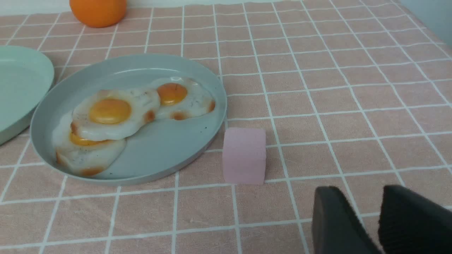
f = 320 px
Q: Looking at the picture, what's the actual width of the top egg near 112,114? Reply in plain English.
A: Width-wise, the top egg near 112,114 comes in at 7.7cm.
